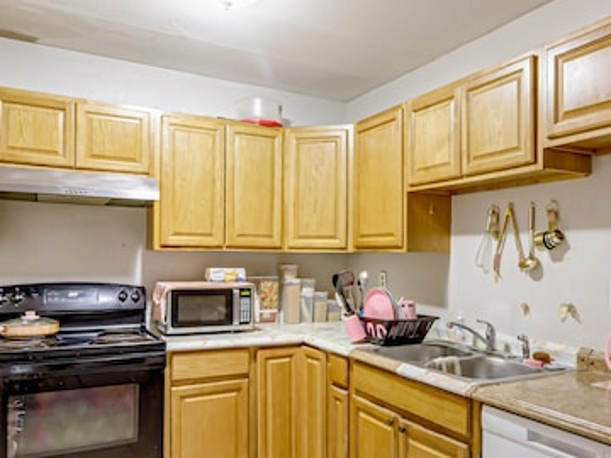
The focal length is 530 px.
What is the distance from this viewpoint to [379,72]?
129 inches

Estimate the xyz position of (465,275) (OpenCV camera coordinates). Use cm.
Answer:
(84, 25, 270)

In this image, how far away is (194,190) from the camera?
3021 mm

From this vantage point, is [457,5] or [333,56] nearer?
[457,5]

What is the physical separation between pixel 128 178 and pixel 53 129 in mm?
442

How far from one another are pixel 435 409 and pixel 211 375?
1.25 metres

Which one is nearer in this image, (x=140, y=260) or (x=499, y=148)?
(x=499, y=148)

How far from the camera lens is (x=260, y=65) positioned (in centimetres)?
321

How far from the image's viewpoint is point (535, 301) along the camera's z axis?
2.27 metres

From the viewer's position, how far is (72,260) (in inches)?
119

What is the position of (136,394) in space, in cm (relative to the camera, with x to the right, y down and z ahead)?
(-78, 78, 252)

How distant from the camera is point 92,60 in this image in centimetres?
314

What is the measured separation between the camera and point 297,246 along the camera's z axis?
3.20 metres

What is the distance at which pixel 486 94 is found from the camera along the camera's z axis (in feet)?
7.23

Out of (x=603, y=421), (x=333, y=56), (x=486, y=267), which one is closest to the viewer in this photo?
(x=603, y=421)

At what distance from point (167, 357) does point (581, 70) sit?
2159mm

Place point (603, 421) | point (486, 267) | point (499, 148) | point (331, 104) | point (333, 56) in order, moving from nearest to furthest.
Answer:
point (603, 421) < point (499, 148) < point (486, 267) < point (333, 56) < point (331, 104)

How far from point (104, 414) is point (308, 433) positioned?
1.02 m

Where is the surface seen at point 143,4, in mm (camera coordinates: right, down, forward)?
(-708, -992, 2508)

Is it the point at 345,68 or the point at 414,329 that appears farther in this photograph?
the point at 345,68

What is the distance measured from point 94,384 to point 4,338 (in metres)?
0.55

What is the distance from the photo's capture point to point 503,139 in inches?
83.1

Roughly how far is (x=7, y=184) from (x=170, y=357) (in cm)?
106
